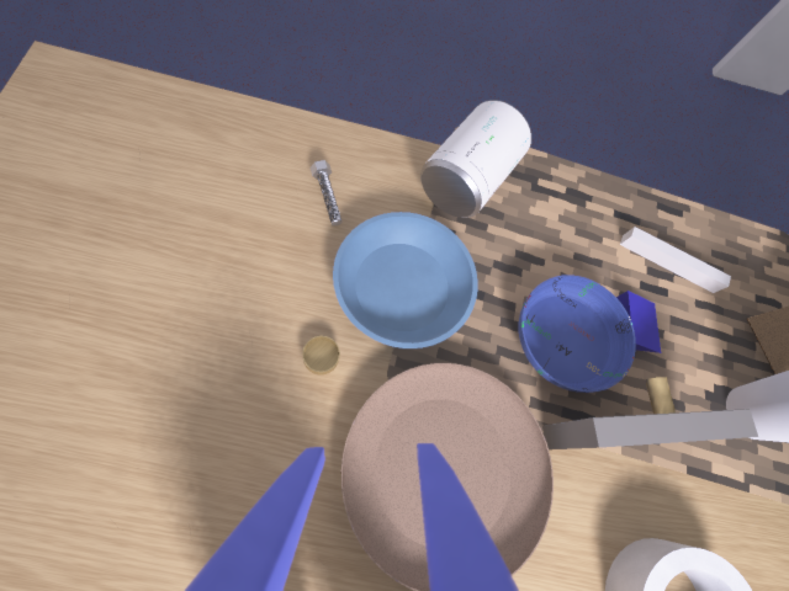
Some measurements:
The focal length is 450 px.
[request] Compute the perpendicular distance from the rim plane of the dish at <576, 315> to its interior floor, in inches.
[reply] 1 inch.
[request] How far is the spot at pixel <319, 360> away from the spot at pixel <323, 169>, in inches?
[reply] 8 inches.
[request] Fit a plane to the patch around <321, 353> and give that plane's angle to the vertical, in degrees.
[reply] 90°.
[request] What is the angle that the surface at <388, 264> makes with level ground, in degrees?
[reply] 0°.
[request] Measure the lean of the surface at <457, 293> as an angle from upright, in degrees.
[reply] 40°.
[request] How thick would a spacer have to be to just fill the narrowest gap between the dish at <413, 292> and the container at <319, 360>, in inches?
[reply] 1 inch.
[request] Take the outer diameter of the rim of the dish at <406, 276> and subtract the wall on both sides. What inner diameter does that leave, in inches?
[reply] 5 inches.
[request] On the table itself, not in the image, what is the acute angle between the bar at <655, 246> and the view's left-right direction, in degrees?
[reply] 27°.
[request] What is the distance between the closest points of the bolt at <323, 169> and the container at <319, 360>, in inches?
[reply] 5 inches.
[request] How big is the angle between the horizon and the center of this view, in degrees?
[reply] 68°.
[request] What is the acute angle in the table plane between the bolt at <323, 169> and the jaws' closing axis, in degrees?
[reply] 75°.
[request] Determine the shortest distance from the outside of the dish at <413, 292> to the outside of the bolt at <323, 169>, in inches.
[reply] 1 inch.
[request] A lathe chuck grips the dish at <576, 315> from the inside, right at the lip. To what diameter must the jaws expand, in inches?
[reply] 4 inches.
